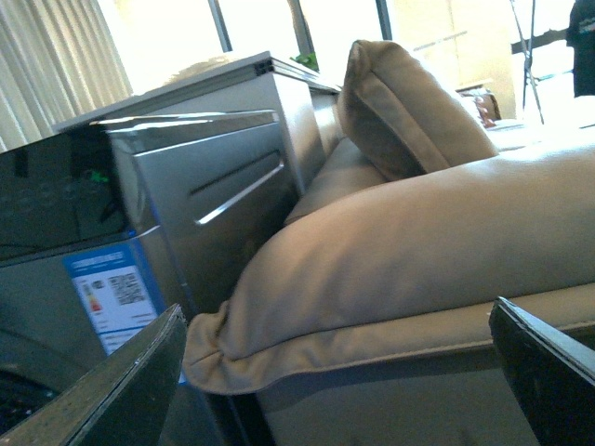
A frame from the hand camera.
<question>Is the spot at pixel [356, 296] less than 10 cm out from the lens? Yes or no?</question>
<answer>No.</answer>
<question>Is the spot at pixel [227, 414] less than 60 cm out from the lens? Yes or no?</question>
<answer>Yes.</answer>
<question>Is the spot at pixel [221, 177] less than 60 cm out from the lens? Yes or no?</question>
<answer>Yes.</answer>
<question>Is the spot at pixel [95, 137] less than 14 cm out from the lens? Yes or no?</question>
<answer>No.</answer>
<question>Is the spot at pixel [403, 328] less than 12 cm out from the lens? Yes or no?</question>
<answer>No.</answer>
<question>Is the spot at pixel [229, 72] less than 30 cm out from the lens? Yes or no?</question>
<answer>No.</answer>
